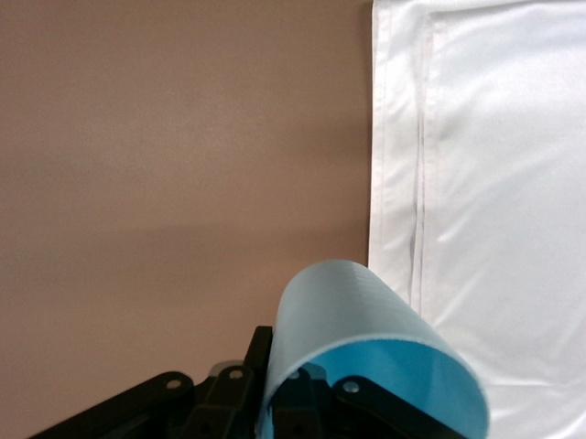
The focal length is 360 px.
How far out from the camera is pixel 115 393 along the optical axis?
14.98 inches

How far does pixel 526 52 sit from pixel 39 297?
0.501 m

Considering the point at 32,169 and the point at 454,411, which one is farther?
the point at 32,169

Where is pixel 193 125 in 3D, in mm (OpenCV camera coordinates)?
(-90, -86, 313)

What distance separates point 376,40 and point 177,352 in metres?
0.351

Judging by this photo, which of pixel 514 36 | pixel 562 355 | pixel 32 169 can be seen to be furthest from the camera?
pixel 562 355

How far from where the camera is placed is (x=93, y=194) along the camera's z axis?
1.083 feet

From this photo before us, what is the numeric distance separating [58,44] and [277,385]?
0.341m

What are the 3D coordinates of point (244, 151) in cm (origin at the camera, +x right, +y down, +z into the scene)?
(-4.6, -6.4, 31.7)

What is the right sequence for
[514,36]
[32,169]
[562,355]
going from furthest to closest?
[562,355], [32,169], [514,36]

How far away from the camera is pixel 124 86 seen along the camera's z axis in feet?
1.006

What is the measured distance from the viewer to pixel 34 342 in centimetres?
36.9

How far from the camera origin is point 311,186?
1.059ft

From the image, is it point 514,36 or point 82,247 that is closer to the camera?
point 514,36

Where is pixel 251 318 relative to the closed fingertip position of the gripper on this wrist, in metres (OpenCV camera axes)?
(-0.034, 0.033, 0.191)

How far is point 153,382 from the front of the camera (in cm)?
11.1

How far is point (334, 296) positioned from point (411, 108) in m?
0.223

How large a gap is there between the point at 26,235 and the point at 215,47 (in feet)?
0.839

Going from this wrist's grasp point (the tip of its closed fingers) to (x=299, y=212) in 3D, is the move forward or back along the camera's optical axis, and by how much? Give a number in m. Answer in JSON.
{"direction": "forward", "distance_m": 0.164}

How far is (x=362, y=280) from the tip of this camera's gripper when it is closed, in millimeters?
55

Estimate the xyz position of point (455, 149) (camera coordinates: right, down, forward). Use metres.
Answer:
(0.139, -0.064, 0.307)

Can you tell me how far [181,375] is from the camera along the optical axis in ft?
0.381

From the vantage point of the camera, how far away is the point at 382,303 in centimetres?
13.8

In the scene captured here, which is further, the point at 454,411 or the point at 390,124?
the point at 390,124

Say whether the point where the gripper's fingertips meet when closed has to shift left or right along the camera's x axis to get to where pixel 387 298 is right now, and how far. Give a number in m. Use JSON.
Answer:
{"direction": "right", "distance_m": 0.051}

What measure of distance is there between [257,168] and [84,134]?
0.522ft

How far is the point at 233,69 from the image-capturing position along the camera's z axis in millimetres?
301
